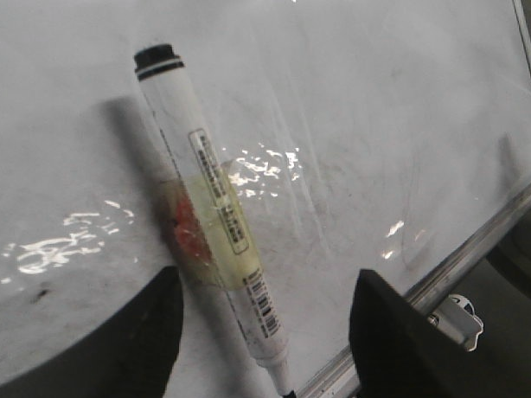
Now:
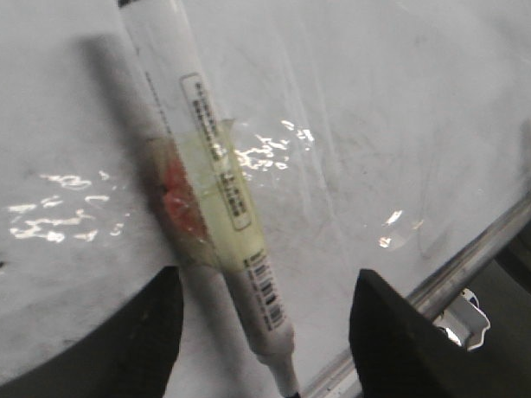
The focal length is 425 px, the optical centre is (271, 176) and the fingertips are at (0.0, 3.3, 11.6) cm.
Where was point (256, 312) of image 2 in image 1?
[254, 323]
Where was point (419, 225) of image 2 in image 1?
[402, 239]
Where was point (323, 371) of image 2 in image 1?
[317, 374]
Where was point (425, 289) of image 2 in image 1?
[411, 297]
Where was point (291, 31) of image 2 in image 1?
[278, 78]
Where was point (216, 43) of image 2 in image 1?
[215, 95]
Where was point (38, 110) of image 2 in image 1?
[72, 163]
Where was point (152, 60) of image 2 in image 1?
[166, 121]
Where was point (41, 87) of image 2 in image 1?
[74, 145]
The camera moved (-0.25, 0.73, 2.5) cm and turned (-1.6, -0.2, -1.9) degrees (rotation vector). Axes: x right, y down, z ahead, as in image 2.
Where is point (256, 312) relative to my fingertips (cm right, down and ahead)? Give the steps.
Match in image 1: (254, 323)
Lens distortion: small
Without the rotation = (254, 323) rotated by (1.6, 0.2, 1.9) degrees = (251, 309)
Parallax in x = 251 - 256 = -5 px, too small to triangulate
Estimated depth ~ 12.2 cm
Right of the camera = (x - centre x) * depth / focal length = (256 - 271) * 12.2 / 425 = -0.4 cm
Down from the camera = (y - centre y) * depth / focal length = (312 - 176) * 12.2 / 425 = 3.9 cm
From the fingertips = (right, down, depth) - fingertips = (-0.4, 3.9, 12.2) - (0.0, 3.3, 11.6) = (-0.4, 0.6, 0.6) cm
Would closing now pinch that exact spot? yes
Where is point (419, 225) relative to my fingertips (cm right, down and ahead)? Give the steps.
Match in image 1: (402, 239)
Lens distortion: small
Without the rotation = (402, 239) rotated by (1.6, 0.2, 1.9) degrees = (401, 231)
Parallax in x = 401 - 419 = -18 px
Pixels from centre = 401 - 271 = 130 px
Depth = (focal length * move right - pixels from centre * move ahead) / parallax = (425 * (-0.25) - 130 * 2.5) / (-18) = (-106.25 - 325) / (-18) = -431.25 / (-18) = 24.0 cm
Right of the camera = (x - centre x) * depth / focal length = (419 - 271) * 24.0 / 425 = 8.4 cm
Down from the camera = (y - centre y) * depth / focal length = (225 - 176) * 24.0 / 425 = 2.8 cm
From the fingertips = (right, down, depth) - fingertips = (8.4, 2.8, 24.0) - (0.0, 3.3, 11.6) = (8.4, -0.5, 12.4) cm
Would closing now pinch that exact spot? no
